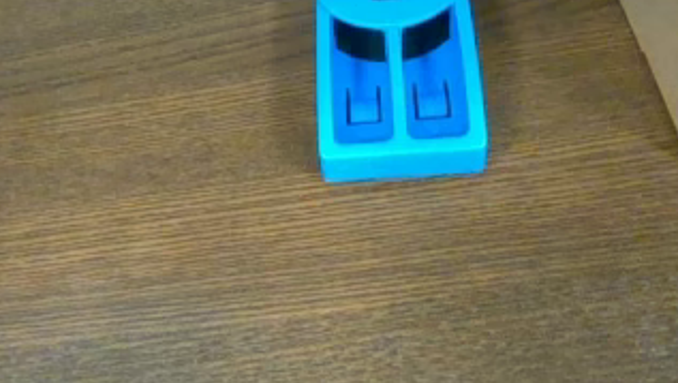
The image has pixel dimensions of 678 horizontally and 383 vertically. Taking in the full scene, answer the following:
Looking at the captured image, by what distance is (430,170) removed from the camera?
0.740 feet

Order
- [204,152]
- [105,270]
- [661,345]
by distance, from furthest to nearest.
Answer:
[204,152] > [105,270] > [661,345]

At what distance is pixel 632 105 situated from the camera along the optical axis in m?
0.241

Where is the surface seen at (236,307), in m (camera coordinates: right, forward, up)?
(-0.033, 0.216, -0.036)

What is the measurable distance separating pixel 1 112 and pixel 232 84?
93 millimetres

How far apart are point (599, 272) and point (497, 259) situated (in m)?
0.029

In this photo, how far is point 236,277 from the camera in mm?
221

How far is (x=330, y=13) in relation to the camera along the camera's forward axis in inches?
9.37

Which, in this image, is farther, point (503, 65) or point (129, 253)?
point (503, 65)

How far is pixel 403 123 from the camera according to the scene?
22.0cm

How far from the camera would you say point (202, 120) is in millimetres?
252

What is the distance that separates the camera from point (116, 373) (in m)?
0.207

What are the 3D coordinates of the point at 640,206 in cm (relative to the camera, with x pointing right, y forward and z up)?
(9.2, 22.3, -0.5)

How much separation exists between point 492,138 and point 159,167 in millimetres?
116

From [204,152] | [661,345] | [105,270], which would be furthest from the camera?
[204,152]

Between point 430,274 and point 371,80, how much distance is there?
0.069 metres

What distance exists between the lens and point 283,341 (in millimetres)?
209

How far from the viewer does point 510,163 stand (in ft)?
0.767

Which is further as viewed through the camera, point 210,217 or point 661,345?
point 210,217

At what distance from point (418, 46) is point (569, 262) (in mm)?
85

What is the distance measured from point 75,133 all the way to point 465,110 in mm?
142

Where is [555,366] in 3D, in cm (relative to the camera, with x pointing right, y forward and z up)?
(5.9, 20.1, -4.9)

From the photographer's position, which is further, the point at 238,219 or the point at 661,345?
the point at 238,219
